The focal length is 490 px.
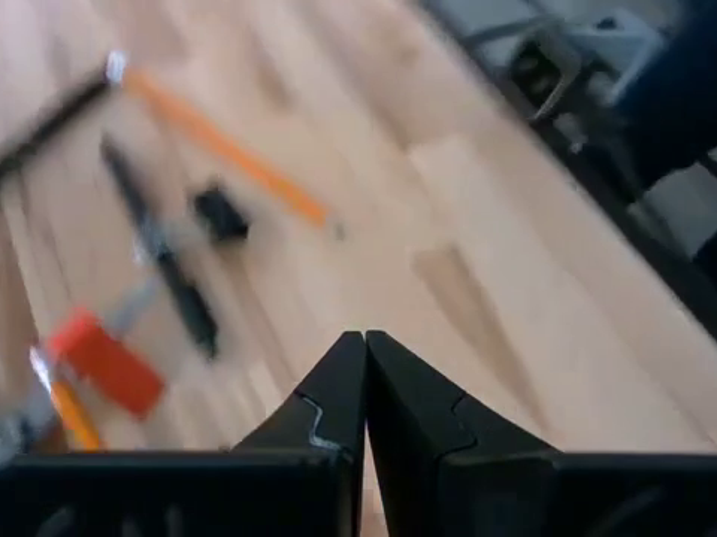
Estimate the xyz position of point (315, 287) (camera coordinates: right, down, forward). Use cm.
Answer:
(-2.2, 1.0, 24.8)

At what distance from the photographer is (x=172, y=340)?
22.0cm

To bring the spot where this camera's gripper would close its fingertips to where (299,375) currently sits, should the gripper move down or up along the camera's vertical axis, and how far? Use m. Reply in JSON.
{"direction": "down", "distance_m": 0.030}

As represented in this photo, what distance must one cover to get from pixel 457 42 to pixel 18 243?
1.066 feet

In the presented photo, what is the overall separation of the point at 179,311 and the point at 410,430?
181 millimetres

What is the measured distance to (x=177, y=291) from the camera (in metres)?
0.226

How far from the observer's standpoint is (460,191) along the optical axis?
0.299m

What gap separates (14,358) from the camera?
0.664 feet

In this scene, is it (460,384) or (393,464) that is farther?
(460,384)

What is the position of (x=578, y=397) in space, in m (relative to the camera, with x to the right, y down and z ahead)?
(0.109, 0.064, 0.247)

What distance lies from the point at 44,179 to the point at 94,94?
0.067m

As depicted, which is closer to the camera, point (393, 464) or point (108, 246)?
point (393, 464)

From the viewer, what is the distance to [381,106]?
32.4 cm

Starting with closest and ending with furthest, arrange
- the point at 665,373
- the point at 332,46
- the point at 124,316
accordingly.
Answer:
the point at 124,316 → the point at 665,373 → the point at 332,46

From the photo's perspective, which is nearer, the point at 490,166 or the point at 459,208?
the point at 459,208

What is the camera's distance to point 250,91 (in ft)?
1.011

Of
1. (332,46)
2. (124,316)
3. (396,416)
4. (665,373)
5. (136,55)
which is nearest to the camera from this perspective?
(396,416)

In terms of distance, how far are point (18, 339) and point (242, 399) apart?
104 millimetres

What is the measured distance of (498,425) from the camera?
6.5cm

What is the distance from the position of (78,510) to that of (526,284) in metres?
0.267

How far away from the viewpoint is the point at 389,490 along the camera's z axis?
0.083 m

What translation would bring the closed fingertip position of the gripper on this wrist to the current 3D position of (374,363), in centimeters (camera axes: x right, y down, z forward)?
(-0.1, -0.3, -2.3)

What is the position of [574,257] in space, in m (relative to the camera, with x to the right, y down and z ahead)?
(0.126, -0.007, 0.291)

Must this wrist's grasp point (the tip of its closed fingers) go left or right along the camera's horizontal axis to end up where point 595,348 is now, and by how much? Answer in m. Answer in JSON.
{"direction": "right", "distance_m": 0.122}

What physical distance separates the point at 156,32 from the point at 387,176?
0.189 meters

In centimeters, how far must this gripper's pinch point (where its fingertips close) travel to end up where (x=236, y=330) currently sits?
13.5

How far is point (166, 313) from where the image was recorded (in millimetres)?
226
